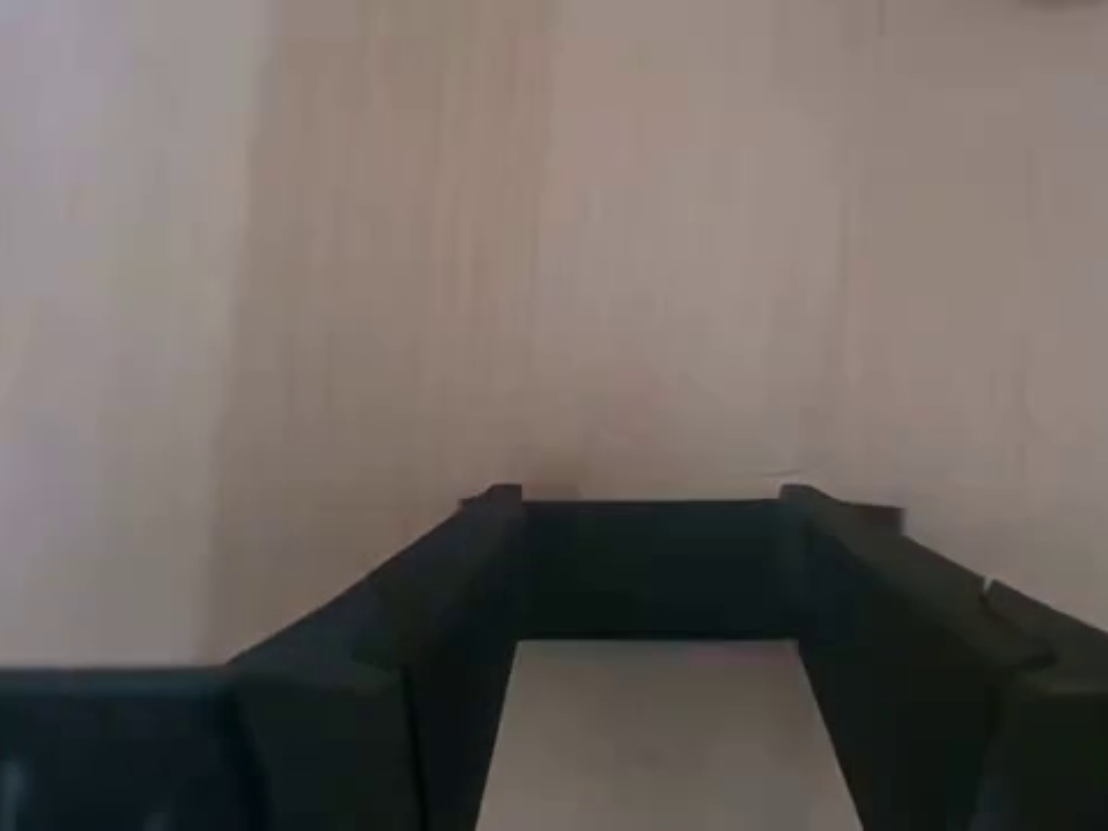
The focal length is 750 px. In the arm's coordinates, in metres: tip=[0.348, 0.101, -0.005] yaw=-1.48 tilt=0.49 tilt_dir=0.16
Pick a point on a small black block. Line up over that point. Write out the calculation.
Small black block: pixel (652, 573)
Spot straight below the gripper: (647, 543)
Error right in the picture ≈ 0.001 m
Error up in the picture ≈ -0.004 m
Picture right, in the arm's axes = (cos(yaw), sin(yaw)) = (cos(-1.48), sin(-1.48)) = (0.091, -0.996)
Picture up, in the arm's axes = (-sin(yaw), cos(yaw)) = (0.996, 0.091)
Move = error right × picture right + error up × picture up = 0.001 × (0.091, -0.996) + (-0.004) × (0.996, 0.091) = (-0.004, -0.001) m
New position = tip + move = (0.348, 0.101) + (-0.004, -0.001) = (0.344, 0.100) m
Distance to move = √((-0.004)² + (-0.001)²) = 0.004 m
Lined up before the move (within 0.02 m)? 0.004 < 0.02, so yes
